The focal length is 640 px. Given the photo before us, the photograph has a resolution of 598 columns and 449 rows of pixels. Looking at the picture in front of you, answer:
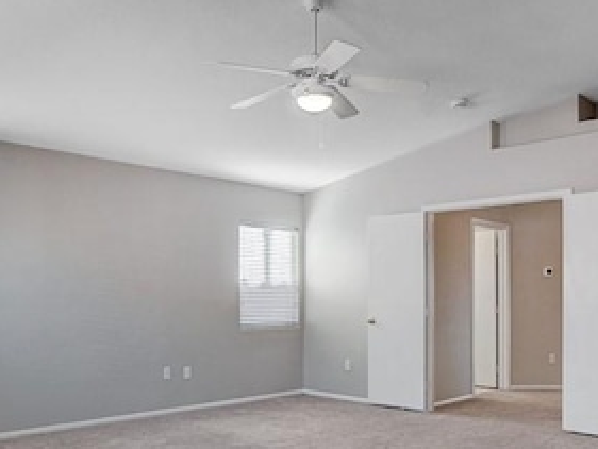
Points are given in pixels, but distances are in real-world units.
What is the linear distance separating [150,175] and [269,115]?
1.81m

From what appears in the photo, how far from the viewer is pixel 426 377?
6.55 m

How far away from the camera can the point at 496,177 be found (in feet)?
20.3

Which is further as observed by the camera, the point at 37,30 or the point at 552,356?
the point at 552,356

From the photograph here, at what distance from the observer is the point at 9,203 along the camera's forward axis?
5.80 m

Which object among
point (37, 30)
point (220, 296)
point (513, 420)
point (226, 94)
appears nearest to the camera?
point (37, 30)

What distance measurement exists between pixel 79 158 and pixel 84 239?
0.77 meters

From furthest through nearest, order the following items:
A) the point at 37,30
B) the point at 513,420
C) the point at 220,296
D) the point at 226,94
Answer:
1. the point at 220,296
2. the point at 513,420
3. the point at 226,94
4. the point at 37,30

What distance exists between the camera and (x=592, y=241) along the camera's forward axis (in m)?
5.41

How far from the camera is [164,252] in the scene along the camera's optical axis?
6792 millimetres

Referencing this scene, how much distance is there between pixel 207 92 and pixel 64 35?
120cm

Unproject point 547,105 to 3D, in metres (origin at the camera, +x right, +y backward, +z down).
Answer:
(2.31, -5.91, -1.08)

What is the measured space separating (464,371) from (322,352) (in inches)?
68.2

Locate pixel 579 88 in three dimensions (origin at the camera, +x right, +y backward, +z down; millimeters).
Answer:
(2454, -5579, -1166)

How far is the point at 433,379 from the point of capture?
6673 mm

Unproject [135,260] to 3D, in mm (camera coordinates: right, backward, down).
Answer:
(-1636, -6551, 390)

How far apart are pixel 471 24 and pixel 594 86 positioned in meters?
1.89

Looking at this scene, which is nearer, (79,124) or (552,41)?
(552,41)

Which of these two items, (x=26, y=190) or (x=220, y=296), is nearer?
(x=26, y=190)

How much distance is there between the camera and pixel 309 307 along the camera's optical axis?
7.91m

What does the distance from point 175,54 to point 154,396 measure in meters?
3.67

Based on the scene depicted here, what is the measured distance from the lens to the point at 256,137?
6.01 metres

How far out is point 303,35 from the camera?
4.24m
